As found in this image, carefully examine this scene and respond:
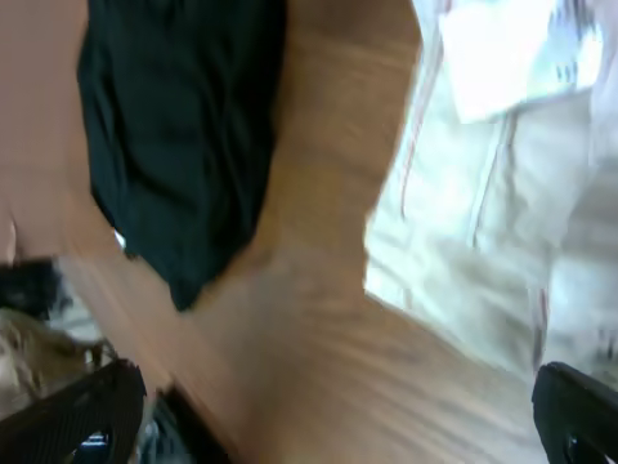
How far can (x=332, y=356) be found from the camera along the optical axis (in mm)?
288

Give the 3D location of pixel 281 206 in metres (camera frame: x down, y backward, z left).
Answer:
(-0.019, -0.317, 0.020)

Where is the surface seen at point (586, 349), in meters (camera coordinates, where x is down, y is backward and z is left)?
(0.053, -0.178, -0.124)

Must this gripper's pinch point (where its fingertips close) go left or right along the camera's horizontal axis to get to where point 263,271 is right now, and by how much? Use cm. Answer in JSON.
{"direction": "left", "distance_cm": 4.2}

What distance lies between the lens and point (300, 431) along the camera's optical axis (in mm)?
314

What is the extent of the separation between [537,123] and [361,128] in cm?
10.5

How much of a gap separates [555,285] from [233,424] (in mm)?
300

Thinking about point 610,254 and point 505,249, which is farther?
point 505,249

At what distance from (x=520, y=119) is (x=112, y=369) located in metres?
0.194

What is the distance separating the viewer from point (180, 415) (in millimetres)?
444

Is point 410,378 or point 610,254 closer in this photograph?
point 610,254

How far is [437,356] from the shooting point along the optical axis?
231mm

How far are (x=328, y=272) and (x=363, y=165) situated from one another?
0.251ft

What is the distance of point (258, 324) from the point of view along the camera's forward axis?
1.131 ft

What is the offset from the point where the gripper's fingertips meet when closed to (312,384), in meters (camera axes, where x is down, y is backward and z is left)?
(0.076, -0.208, 0.004)

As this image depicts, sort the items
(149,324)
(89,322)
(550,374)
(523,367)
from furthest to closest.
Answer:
(89,322) → (149,324) → (523,367) → (550,374)

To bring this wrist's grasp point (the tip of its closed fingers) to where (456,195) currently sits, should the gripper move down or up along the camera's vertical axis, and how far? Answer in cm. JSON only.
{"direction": "up", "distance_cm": 5.4}

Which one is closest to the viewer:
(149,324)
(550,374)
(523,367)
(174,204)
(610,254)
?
(550,374)

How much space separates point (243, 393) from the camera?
0.362 meters

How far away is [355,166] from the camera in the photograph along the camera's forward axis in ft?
0.871

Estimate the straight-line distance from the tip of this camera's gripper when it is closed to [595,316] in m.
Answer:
0.145

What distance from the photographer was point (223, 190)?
1.100ft

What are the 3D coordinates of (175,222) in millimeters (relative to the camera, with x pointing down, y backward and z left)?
(-9, -374, 116)

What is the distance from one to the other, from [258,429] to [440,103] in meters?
0.291

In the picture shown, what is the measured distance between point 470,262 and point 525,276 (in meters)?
0.028

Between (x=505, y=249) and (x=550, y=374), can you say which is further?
(x=505, y=249)

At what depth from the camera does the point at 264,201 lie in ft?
1.085
